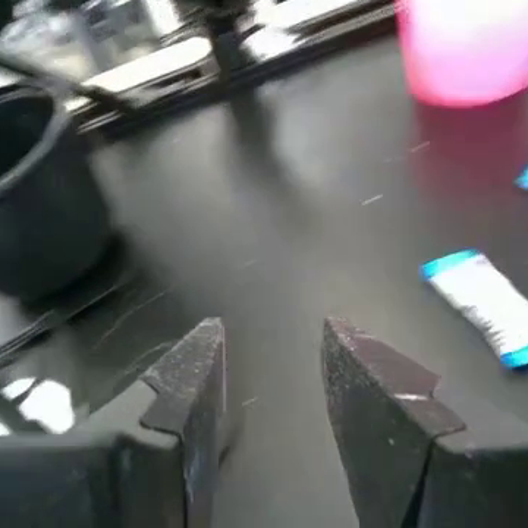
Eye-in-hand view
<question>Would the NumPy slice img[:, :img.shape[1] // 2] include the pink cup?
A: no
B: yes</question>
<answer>A</answer>
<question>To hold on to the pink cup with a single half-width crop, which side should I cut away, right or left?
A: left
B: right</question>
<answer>A</answer>
